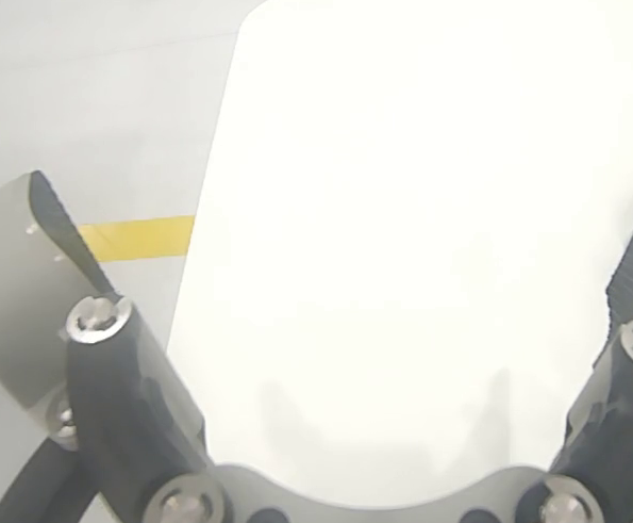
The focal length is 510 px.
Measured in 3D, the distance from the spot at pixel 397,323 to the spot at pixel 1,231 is 0.239 m.
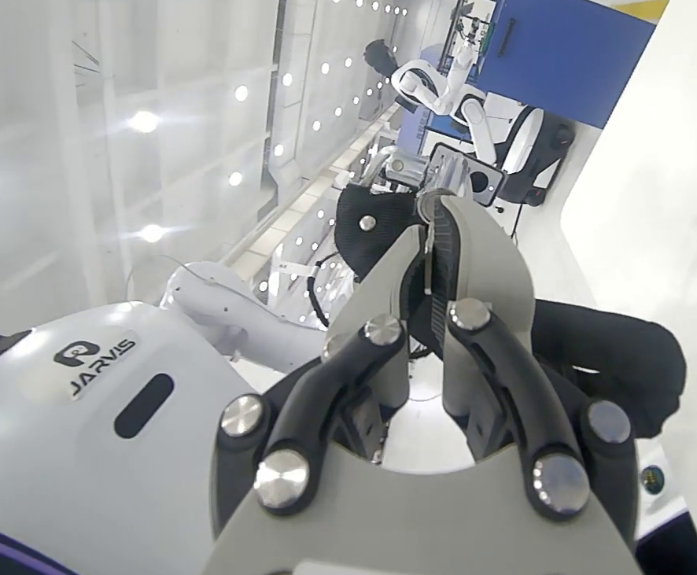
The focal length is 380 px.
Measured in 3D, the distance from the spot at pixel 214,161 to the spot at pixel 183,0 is 1.688 m.
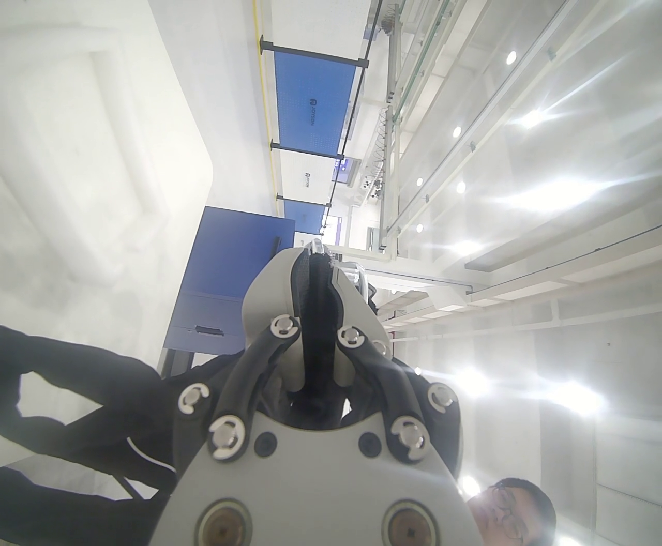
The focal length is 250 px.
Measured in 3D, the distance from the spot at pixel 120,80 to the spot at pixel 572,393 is 5.632 m.
